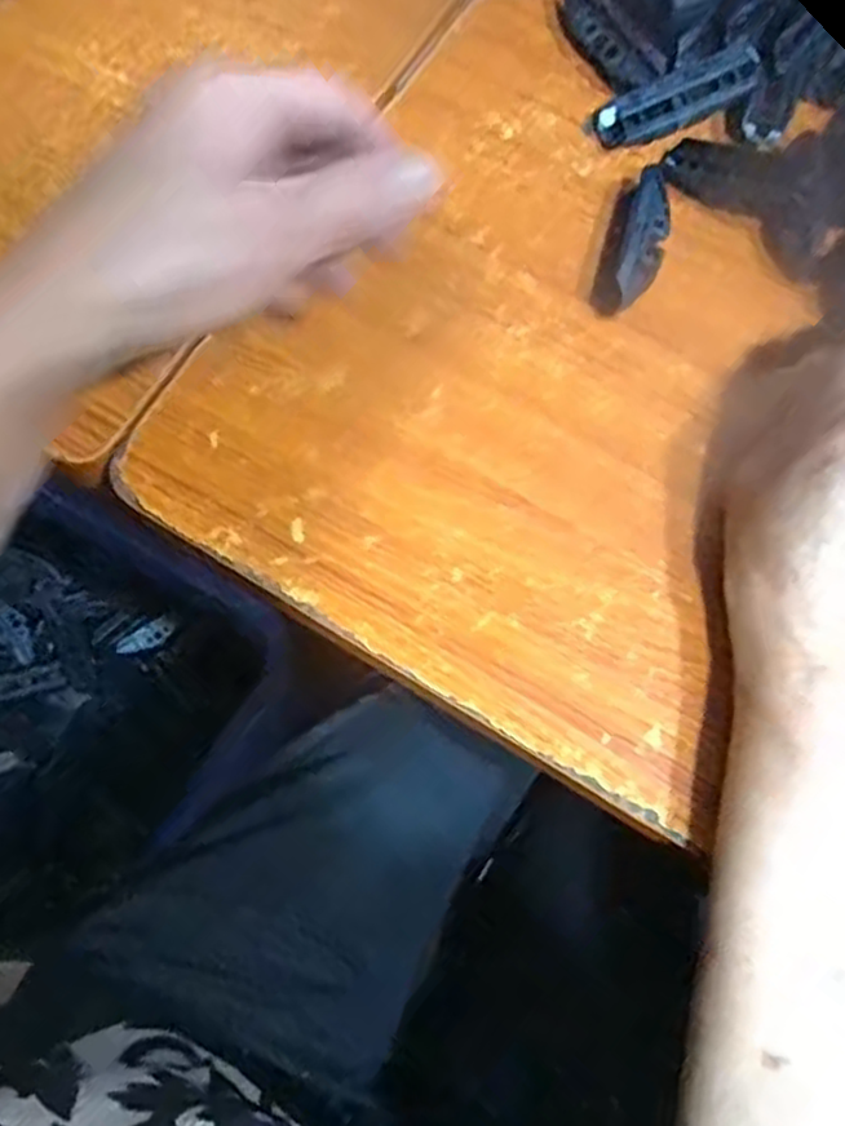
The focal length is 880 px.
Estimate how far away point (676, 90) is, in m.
0.395
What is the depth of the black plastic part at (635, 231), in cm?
38.2
